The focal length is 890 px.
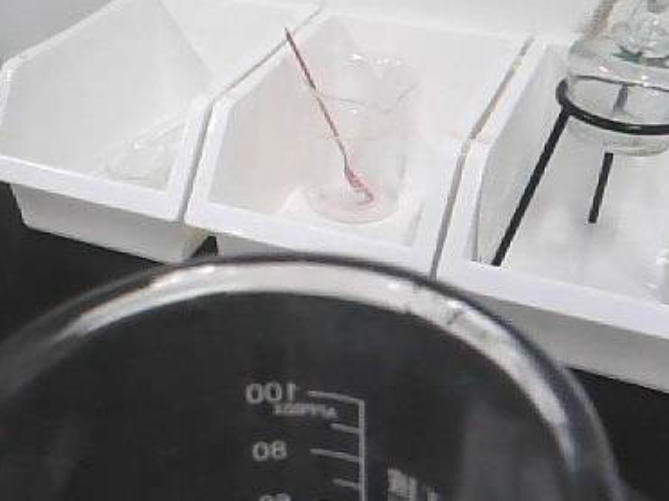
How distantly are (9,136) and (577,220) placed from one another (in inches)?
15.66

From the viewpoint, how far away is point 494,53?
65.4 cm

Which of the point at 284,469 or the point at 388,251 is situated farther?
the point at 388,251

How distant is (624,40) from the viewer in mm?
507

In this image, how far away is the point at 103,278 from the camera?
0.576m

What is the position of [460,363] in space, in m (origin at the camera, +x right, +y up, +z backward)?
(0.015, -0.013, -0.104)

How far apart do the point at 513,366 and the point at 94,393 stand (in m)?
0.048

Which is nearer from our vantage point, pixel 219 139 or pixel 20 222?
pixel 219 139

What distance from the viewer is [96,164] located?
2.230 ft

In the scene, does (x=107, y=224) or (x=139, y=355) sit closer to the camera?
(x=139, y=355)

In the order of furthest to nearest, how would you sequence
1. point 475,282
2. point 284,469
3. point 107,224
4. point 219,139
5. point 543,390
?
1. point 107,224
2. point 219,139
3. point 475,282
4. point 284,469
5. point 543,390

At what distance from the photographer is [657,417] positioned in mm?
490

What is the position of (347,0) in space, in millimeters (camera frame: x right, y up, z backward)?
(10, 189, -685)

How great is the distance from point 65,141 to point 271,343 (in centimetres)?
57.4

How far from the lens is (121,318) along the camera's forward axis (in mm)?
103

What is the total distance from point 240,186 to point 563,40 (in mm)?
253

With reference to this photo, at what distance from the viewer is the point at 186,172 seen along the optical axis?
54.5 cm

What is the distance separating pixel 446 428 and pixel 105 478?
0.042 m

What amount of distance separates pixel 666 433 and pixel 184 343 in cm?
42.8

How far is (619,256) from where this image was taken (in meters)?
0.612

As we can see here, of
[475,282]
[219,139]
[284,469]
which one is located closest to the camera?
[284,469]

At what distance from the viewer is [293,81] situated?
62.0cm

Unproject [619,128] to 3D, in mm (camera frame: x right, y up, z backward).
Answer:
(156, 66, -503)
